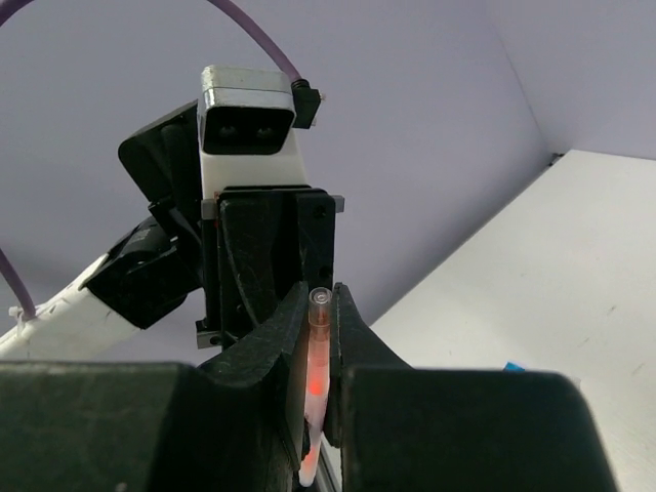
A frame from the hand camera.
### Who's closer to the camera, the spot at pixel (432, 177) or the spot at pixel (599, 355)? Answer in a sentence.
Between the spot at pixel (432, 177) and the spot at pixel (599, 355), the lens is nearest to the spot at pixel (599, 355).

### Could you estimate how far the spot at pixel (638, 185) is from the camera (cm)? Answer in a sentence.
The distance between the lens and the spot at pixel (638, 185) is 58.9 centimetres.

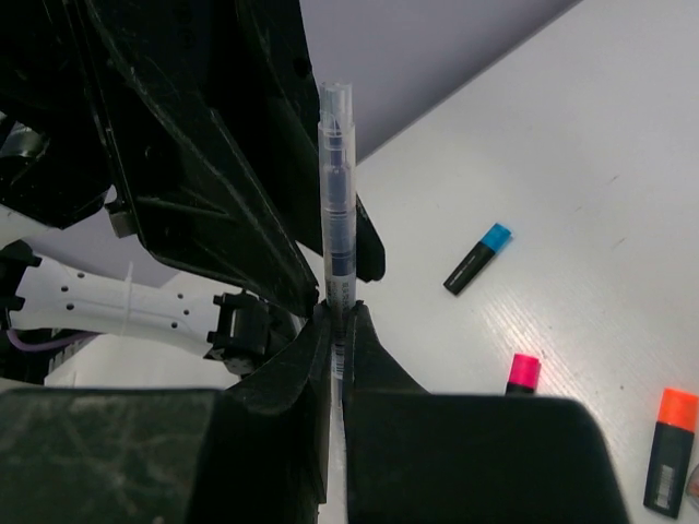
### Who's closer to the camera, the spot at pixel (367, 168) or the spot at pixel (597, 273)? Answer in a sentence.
Between the spot at pixel (367, 168) and the spot at pixel (597, 273), the lens is nearest to the spot at pixel (597, 273).

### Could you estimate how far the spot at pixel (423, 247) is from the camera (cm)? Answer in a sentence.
The distance between the lens and the spot at pixel (423, 247) is 59.9 centimetres.

